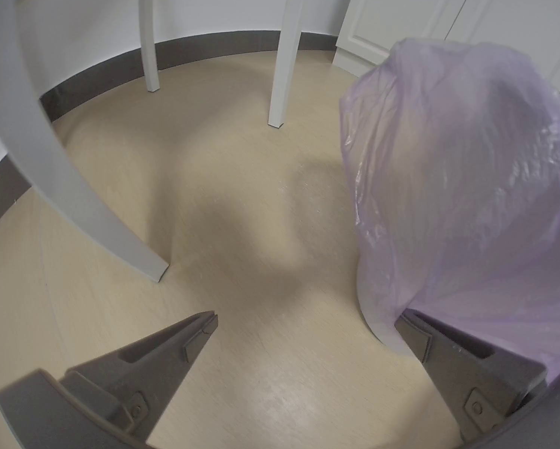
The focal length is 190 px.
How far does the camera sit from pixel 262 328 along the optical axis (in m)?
0.191

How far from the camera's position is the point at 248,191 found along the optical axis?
0.907ft

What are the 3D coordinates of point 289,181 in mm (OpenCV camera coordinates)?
(14, -68, 296)

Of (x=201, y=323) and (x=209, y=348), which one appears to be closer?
(x=201, y=323)

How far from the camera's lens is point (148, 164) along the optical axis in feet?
0.916

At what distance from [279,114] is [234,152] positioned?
120 mm

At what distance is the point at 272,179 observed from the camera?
0.964ft

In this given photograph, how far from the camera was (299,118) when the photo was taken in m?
0.396

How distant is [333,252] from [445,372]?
203 millimetres

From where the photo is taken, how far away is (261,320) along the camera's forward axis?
196 mm

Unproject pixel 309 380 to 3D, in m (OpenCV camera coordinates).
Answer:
(0.027, 0.164, 0.168)

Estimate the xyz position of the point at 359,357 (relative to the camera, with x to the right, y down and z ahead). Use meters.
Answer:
(0.087, 0.153, 0.183)

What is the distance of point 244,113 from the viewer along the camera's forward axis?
1.239ft

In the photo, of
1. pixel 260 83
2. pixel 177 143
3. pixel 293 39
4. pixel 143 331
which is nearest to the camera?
pixel 143 331

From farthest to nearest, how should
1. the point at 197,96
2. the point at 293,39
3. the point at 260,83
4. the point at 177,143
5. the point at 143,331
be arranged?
1. the point at 260,83
2. the point at 197,96
3. the point at 177,143
4. the point at 293,39
5. the point at 143,331

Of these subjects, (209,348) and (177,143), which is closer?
(209,348)

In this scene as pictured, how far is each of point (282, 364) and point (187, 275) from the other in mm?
141

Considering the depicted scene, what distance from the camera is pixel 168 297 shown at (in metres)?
0.194

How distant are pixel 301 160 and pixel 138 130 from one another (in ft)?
1.100

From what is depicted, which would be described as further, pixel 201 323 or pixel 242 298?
pixel 242 298

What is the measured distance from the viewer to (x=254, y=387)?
161 mm

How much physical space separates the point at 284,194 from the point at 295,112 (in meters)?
0.252

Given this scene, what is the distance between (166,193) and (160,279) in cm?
12.2
